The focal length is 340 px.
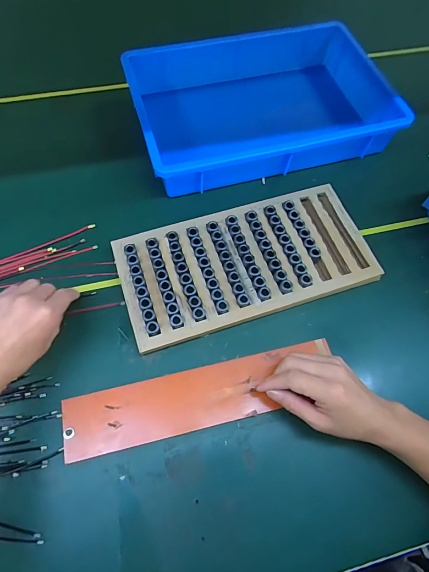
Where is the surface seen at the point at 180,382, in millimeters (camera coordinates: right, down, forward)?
(-43, 122, 425)

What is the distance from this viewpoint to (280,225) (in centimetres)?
49.6

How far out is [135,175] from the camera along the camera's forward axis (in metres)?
0.668

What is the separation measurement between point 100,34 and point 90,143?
0.552 metres

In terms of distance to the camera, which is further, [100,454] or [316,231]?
[316,231]

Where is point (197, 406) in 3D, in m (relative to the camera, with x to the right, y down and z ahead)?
(-0.021, 0.149, 0.416)

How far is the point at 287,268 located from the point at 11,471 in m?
0.416

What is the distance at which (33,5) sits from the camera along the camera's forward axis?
88.3 centimetres

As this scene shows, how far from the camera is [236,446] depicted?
1.314 feet

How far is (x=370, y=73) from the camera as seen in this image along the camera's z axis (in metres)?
0.567

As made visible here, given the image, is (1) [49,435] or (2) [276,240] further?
(2) [276,240]

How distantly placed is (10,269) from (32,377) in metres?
0.167

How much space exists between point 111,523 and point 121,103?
25.91 inches

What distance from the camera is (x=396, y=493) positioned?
0.377 meters

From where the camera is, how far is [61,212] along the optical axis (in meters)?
0.689

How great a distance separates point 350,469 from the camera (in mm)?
385

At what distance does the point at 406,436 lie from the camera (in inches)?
14.21

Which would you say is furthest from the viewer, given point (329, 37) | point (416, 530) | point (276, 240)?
point (329, 37)

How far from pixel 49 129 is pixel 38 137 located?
28 mm

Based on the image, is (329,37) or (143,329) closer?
(143,329)

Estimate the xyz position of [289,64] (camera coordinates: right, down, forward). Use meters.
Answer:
(0.148, -0.438, 0.665)

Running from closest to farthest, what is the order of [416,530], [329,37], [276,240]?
[416,530], [276,240], [329,37]

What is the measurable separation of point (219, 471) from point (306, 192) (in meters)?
0.414
